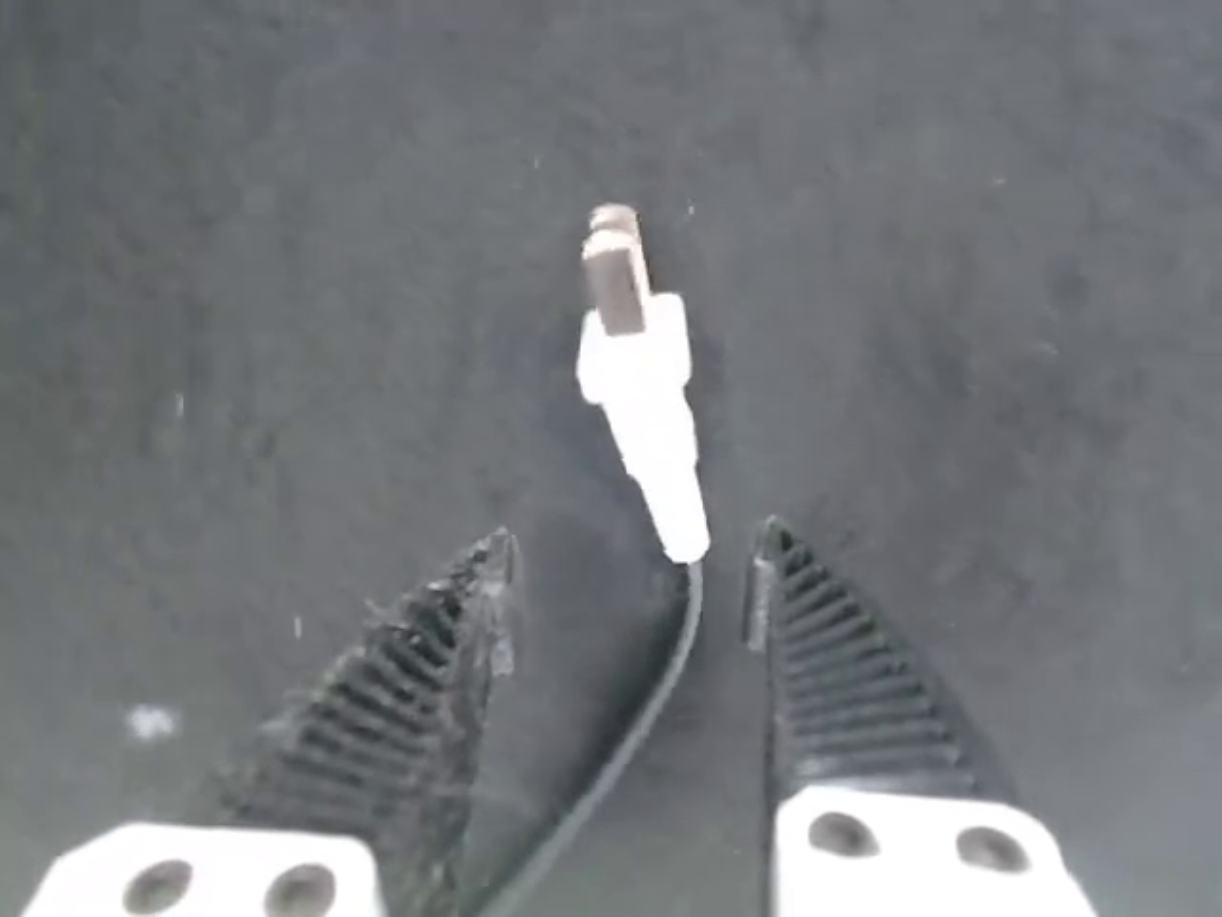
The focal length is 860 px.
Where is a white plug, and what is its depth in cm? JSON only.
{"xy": [634, 358], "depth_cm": 12.1}
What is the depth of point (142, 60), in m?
0.11
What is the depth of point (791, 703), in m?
0.09
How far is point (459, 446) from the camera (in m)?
0.13
